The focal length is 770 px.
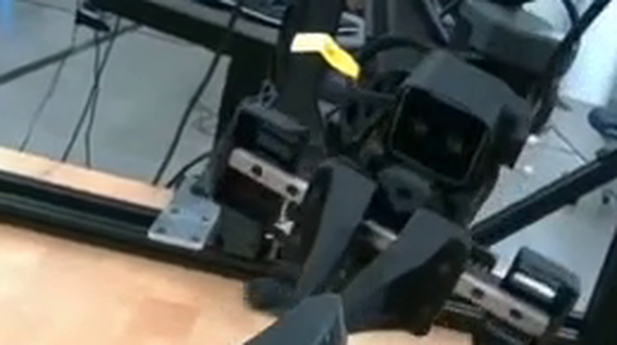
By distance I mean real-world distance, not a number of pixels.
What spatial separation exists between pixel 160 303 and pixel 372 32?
296mm

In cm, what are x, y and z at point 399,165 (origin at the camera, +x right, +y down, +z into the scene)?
(4.4, -0.3, 37.0)

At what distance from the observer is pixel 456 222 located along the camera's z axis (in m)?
0.361

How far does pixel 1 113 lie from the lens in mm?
3582

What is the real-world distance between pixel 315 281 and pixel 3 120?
3.470 metres

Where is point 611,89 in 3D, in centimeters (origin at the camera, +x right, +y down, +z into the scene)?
(217.7, -60.2, 530.8)

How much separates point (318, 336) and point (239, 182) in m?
0.308

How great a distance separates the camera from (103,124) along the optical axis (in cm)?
363.9

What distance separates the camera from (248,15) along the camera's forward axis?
50.74 inches

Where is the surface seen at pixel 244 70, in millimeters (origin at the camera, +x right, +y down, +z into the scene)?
(-96, -161, 1244)

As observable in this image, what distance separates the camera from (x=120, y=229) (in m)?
0.733

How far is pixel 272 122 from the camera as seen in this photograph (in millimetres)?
379

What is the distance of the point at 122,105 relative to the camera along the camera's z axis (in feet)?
13.006

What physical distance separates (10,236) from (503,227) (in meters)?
0.432

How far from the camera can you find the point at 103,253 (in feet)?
2.338

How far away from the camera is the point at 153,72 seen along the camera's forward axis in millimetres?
4719
